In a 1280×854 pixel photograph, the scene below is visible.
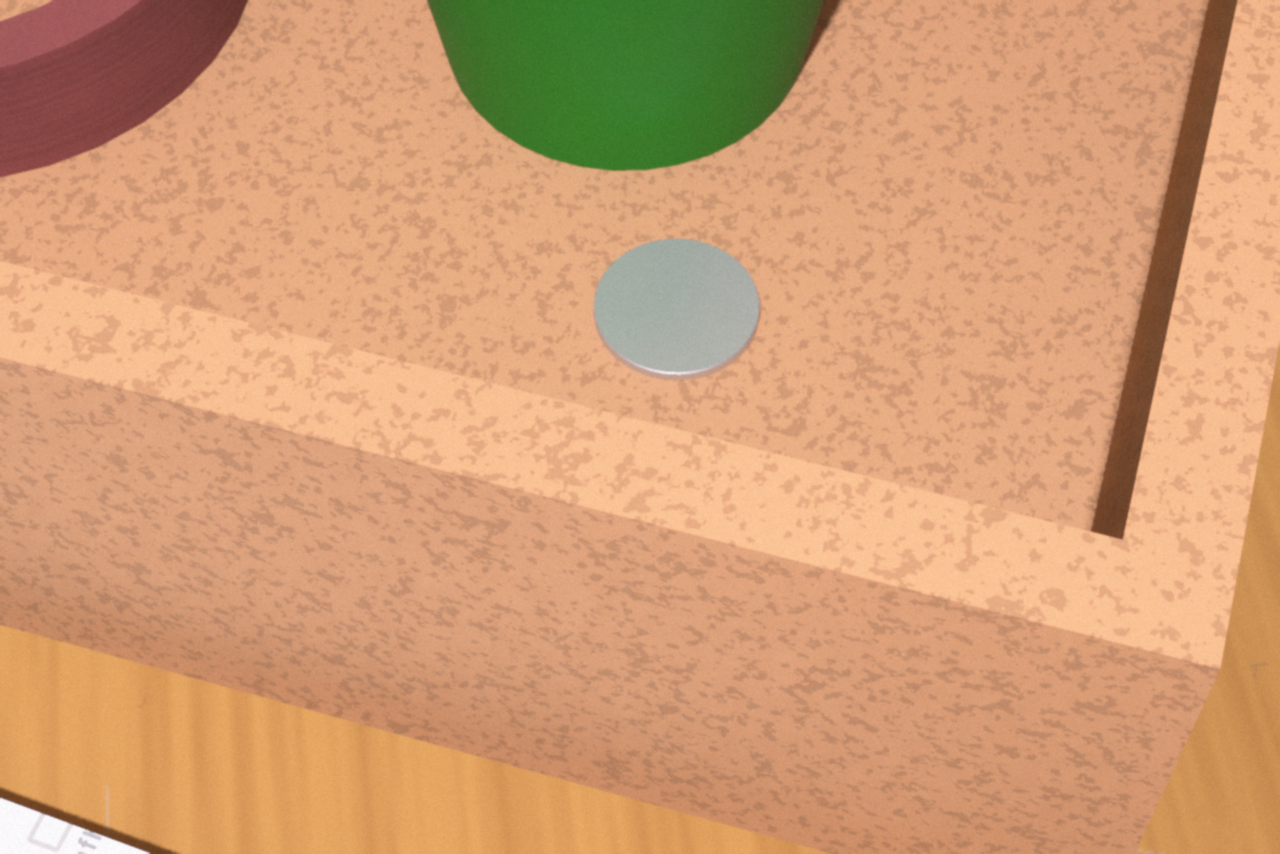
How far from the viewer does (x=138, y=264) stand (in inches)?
13.97

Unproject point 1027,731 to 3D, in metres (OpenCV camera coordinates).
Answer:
(0.044, 0.034, 0.261)

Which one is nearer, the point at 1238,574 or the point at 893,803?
the point at 893,803

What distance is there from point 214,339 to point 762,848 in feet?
0.338

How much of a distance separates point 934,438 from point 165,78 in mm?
135

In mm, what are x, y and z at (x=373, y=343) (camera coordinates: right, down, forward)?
(-40, -13, 347)

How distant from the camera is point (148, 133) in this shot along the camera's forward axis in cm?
36.9

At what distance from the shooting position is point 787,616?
0.836 feet

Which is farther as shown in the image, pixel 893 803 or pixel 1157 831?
pixel 1157 831

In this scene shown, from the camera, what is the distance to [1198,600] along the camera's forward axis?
0.241m

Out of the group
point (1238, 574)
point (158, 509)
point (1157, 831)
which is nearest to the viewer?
point (158, 509)

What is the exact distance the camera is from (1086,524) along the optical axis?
329 millimetres

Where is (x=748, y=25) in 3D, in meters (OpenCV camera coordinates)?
(0.016, -0.058, 0.336)

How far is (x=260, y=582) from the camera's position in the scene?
288 mm

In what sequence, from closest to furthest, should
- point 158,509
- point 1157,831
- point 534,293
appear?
1. point 158,509
2. point 1157,831
3. point 534,293

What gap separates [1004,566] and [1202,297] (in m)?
0.043

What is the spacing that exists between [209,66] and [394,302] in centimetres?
5.8

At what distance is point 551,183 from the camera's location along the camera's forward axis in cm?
36.3

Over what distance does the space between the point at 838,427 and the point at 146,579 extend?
10.3cm

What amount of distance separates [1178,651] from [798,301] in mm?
124

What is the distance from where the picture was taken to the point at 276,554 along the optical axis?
0.280 m

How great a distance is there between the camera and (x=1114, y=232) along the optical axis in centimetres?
35.7

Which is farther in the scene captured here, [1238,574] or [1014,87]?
[1014,87]
